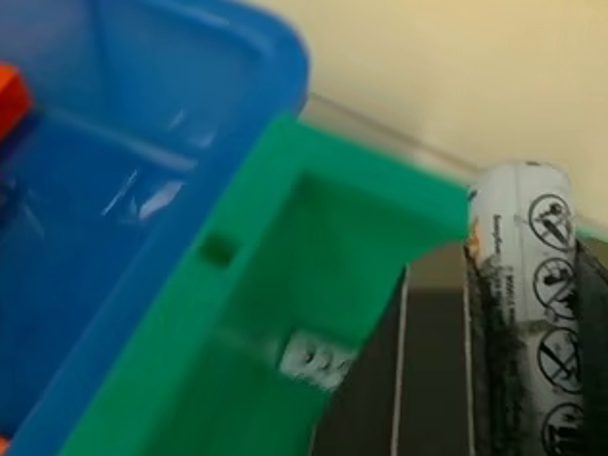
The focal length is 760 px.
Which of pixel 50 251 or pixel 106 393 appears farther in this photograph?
pixel 50 251

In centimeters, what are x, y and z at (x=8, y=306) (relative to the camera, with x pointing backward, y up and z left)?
(-20.9, -2.0, 7.6)

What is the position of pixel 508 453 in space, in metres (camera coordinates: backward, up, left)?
(-0.072, -0.022, -0.020)

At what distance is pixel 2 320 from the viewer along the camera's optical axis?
20.7 centimetres

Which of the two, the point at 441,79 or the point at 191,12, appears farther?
the point at 441,79

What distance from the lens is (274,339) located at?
17.3 centimetres

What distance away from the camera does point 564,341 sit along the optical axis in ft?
0.254

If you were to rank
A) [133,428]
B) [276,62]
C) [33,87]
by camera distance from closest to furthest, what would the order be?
[133,428], [276,62], [33,87]

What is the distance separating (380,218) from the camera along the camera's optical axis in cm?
14.6

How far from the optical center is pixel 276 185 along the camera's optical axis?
0.143 metres

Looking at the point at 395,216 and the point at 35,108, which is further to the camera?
the point at 35,108

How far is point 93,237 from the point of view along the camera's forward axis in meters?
0.220

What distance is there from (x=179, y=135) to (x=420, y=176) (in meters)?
0.106

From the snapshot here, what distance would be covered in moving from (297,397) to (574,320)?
0.112 m

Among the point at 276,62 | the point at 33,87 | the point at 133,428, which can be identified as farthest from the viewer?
the point at 33,87

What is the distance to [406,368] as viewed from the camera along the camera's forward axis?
6.7 centimetres

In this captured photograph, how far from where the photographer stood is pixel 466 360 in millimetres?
66

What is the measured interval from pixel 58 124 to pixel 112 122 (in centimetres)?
1.7

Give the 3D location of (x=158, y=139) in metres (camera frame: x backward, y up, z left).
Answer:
(-0.235, 0.026, 0.042)

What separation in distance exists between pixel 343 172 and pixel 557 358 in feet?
0.245

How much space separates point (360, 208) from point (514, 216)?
0.059m

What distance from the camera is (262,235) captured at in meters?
0.139

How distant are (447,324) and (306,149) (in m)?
0.081
